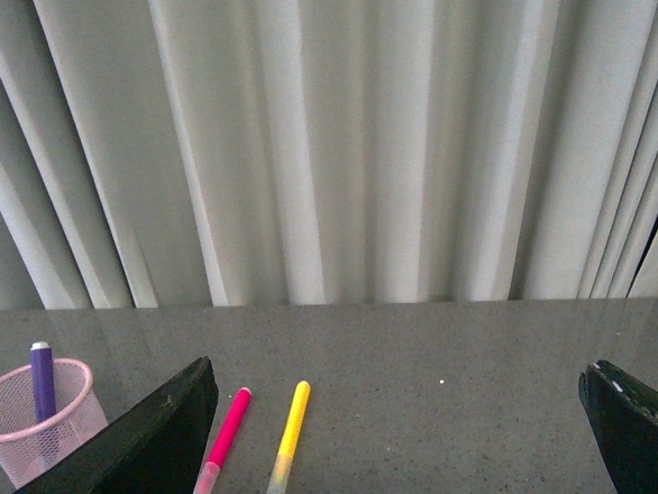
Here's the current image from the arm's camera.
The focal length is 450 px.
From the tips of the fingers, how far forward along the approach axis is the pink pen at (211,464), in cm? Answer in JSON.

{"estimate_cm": 18.6}

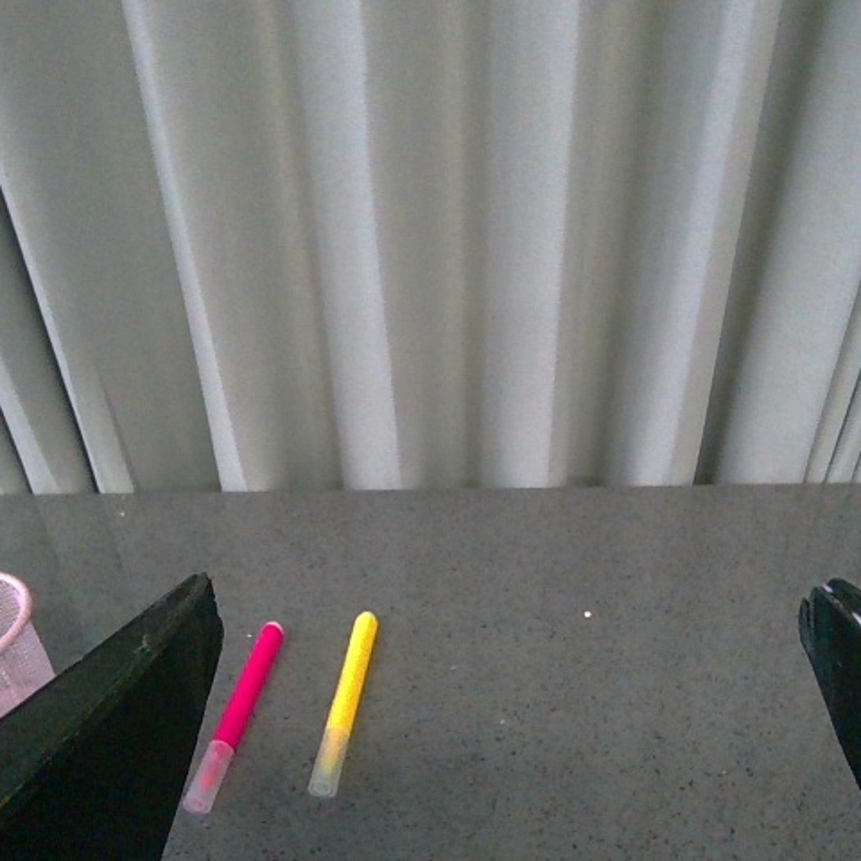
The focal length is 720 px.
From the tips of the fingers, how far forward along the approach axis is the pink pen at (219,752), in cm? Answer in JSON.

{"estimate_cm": 18.3}

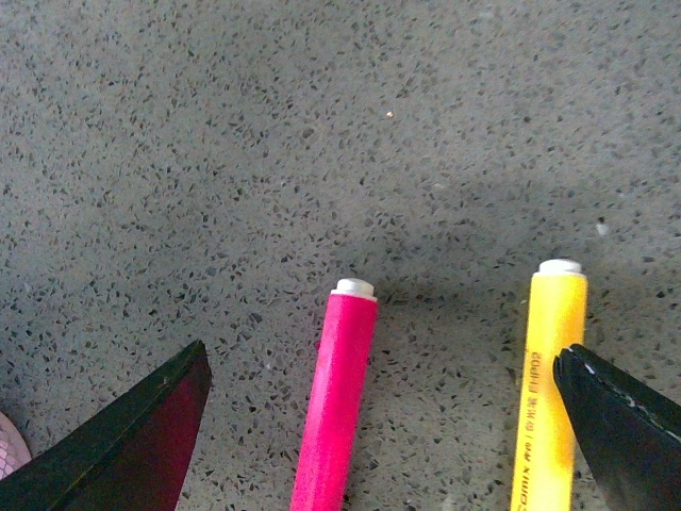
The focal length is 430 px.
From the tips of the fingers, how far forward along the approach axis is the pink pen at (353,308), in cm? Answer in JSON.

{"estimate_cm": 2.5}

